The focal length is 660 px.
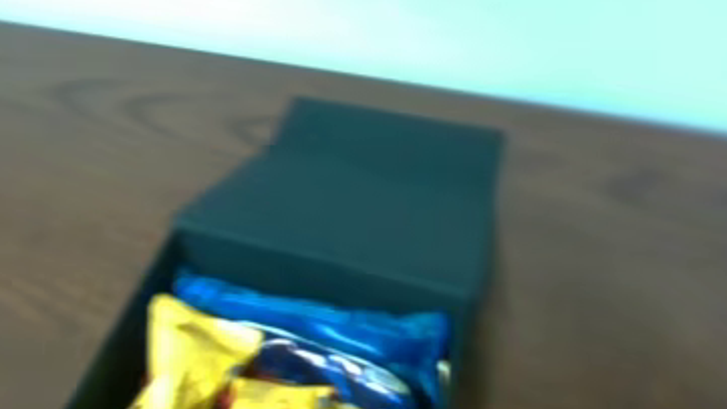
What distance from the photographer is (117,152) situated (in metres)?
0.582

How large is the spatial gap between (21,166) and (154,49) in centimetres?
20.3

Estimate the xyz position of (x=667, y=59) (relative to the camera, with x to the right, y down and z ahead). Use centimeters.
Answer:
(24.3, -11.6, 58.0)

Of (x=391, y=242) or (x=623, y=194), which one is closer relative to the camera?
(x=391, y=242)

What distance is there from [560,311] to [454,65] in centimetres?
26.6

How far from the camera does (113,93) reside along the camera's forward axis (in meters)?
0.641

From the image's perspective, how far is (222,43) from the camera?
0.696 m

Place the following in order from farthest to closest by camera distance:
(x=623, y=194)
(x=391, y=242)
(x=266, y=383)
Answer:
(x=623, y=194), (x=391, y=242), (x=266, y=383)

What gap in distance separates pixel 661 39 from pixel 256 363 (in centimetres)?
41.9

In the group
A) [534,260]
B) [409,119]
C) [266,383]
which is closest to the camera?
[266,383]

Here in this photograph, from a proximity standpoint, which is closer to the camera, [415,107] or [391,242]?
[391,242]

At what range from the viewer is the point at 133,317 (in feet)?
1.252

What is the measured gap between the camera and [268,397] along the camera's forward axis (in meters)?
0.341

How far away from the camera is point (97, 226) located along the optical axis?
1.706 ft

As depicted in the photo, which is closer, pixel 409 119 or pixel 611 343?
pixel 611 343

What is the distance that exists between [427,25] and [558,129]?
148 millimetres

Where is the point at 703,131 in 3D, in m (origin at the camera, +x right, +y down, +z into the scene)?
(0.285, -0.060, 0.607)

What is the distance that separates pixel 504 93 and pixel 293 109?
19.8cm

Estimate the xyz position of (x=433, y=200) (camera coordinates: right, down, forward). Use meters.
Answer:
(0.052, -0.002, 0.515)

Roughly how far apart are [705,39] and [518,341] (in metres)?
0.290

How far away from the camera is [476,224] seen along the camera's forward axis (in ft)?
1.582

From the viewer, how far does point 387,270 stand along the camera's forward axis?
39.8cm

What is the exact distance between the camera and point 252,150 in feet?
1.921
